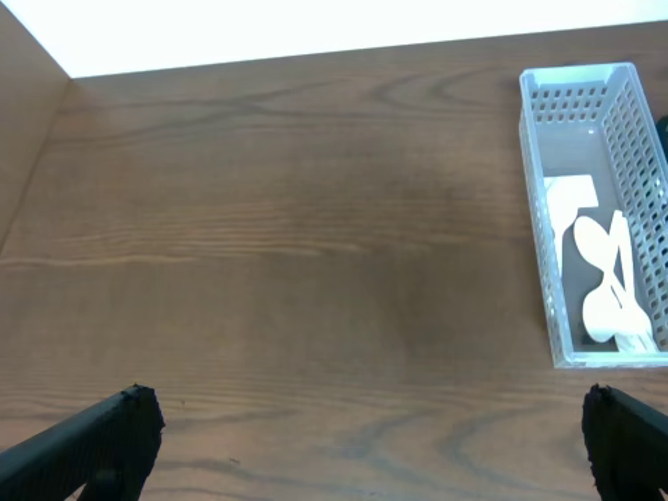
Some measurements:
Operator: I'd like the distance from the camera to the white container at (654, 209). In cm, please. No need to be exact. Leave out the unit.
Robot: 44
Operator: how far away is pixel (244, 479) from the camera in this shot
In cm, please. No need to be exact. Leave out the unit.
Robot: 46
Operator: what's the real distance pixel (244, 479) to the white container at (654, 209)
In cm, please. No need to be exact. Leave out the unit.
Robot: 50
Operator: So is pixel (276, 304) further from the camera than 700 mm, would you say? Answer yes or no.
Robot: No
